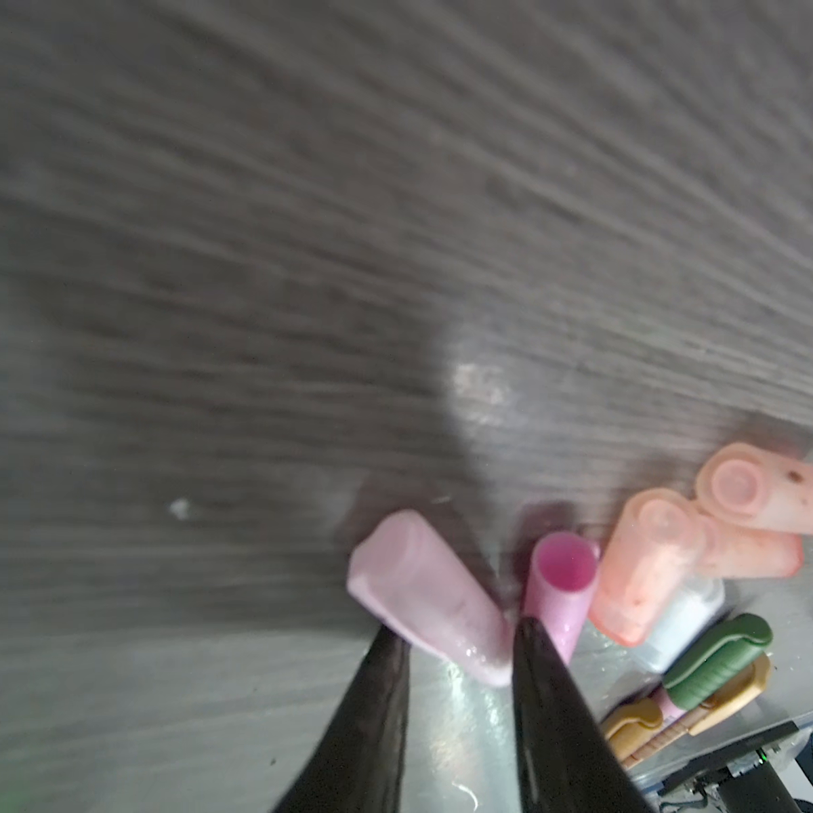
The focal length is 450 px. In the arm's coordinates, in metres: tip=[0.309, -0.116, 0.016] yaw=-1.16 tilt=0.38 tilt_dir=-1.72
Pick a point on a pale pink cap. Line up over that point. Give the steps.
Pale pink cap: pixel (419, 591)
Going straight down, the gripper lands at: (454, 651)
Offset right in the picture ≈ -0.006 m
Offset up in the picture ≈ 0.024 m
Picture right, in the arm's axes = (cos(yaw), sin(yaw)) = (cos(-1.16), sin(-1.16)) = (0.399, -0.917)
Picture up, in the arm's axes = (-sin(yaw), cos(yaw)) = (0.917, 0.399)
Move = offset right · picture right + offset up · picture up = -0.006 · (0.399, -0.917) + 0.024 · (0.917, 0.399) = (0.020, 0.015) m
Target = tip + move = (0.309, -0.116) + (0.020, 0.015) = (0.329, -0.101) m
Length of the move = √(0.020² + 0.015²) = 0.025 m
Lined up already (within 0.02 m)? 0.025 ≥ 0.02, so no
